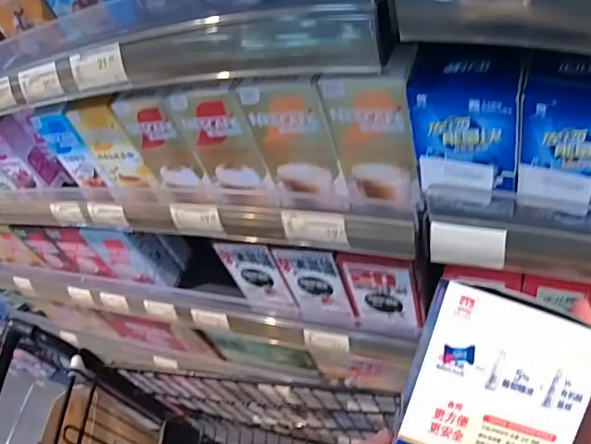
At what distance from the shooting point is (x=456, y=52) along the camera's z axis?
0.371 m

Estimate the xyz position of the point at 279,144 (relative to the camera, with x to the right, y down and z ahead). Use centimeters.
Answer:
(-1.5, -7.0, 46.1)

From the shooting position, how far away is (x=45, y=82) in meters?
0.461

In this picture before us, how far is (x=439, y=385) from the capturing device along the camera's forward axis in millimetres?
209

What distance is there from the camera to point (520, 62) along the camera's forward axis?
0.349m

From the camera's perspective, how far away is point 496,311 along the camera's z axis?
0.206 metres

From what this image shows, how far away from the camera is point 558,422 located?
19.5cm

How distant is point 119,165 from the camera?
56.8 cm

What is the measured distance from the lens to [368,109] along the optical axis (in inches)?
15.75

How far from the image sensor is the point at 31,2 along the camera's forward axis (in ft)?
1.335
